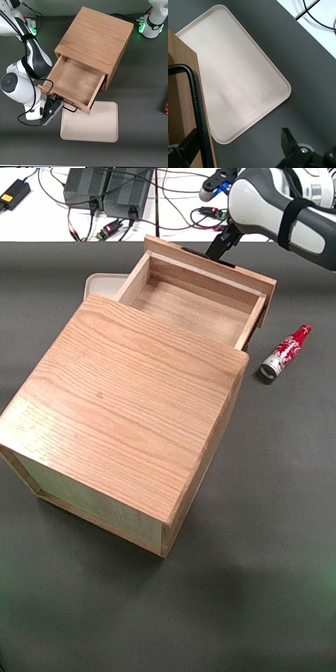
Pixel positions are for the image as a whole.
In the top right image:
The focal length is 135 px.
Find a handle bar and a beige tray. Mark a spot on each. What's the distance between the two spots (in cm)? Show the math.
Handle bar: at (196, 101), depth ≈ 14.1 cm
Beige tray: at (236, 80), depth ≈ 41.7 cm
Difference across the image ≈ 3.3 cm
Depth difference = 41.7 - 14.1 = 27.6 cm
Straight-line distance = √(difference across the image² + depth difference²) = √(3.3² + 27.6²) = 27.8 cm
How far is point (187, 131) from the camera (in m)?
0.170
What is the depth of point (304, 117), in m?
0.389
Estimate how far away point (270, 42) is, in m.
0.426
